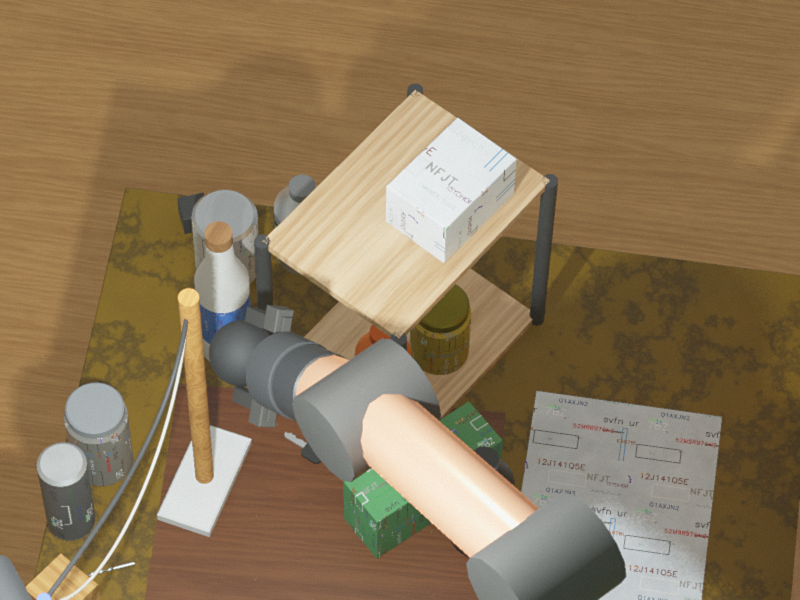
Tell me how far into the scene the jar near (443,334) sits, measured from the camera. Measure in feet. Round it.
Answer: Approximately 11 feet.
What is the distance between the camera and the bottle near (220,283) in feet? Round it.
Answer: It's 11 feet away.
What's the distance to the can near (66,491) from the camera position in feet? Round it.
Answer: Somewhere near 11 feet.
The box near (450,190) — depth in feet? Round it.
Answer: Approximately 10 feet.
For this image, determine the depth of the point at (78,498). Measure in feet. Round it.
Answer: Looks like 11 feet.
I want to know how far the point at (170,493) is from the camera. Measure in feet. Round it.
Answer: That's 11 feet.
